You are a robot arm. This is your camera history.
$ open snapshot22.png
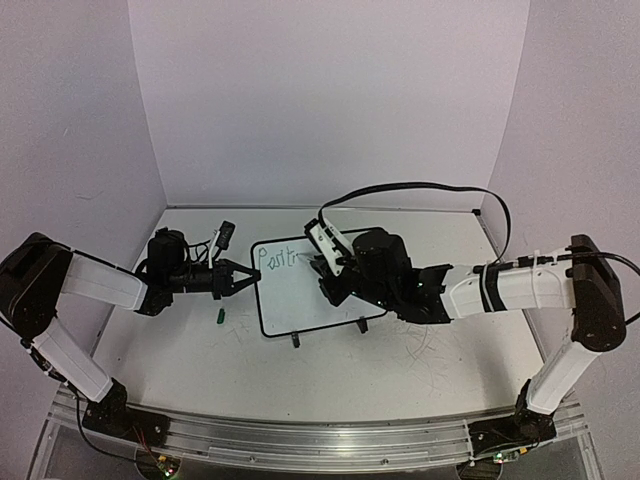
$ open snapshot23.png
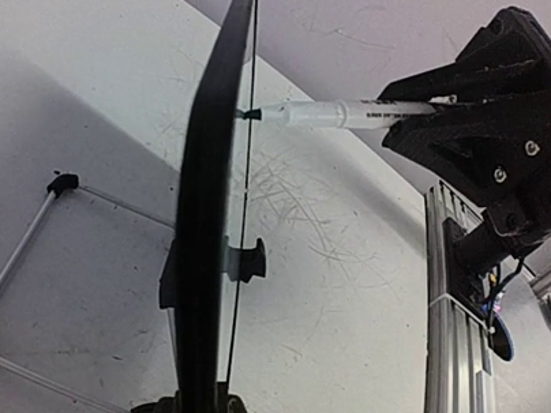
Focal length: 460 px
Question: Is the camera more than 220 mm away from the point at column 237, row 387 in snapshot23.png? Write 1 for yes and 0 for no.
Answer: 1

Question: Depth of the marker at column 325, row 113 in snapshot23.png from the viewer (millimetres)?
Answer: 154 mm

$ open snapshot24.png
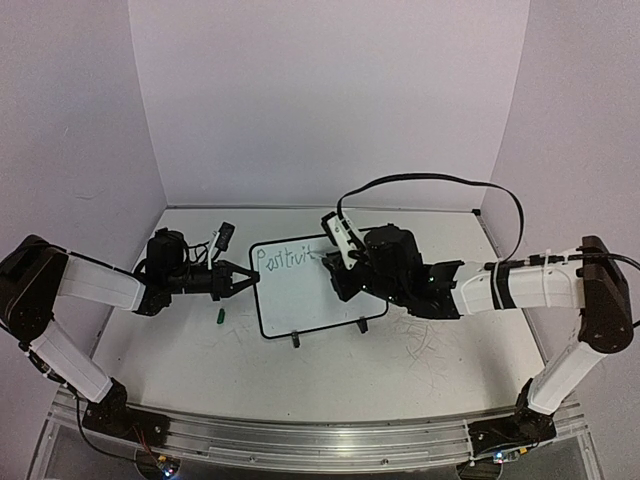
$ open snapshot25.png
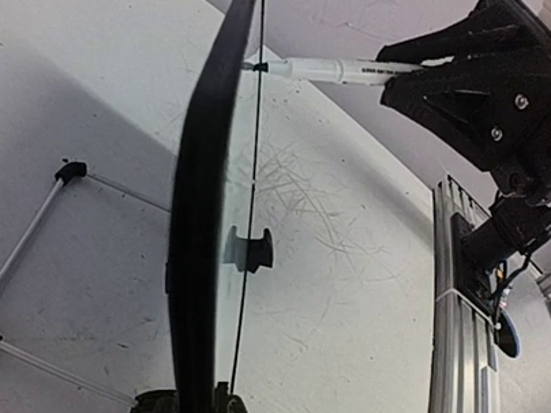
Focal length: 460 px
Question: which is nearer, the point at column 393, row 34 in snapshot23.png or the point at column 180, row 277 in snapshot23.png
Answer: the point at column 180, row 277 in snapshot23.png

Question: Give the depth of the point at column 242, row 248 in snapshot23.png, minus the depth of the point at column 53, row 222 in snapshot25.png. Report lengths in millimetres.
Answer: 111 mm

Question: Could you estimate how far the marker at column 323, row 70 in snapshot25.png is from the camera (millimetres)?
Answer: 172 mm

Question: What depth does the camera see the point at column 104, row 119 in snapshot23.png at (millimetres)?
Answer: 389 mm

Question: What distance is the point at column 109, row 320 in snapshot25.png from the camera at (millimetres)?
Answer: 262 mm

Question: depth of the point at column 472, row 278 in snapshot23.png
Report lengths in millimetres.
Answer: 615 mm

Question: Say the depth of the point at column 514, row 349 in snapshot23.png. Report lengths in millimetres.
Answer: 607 mm

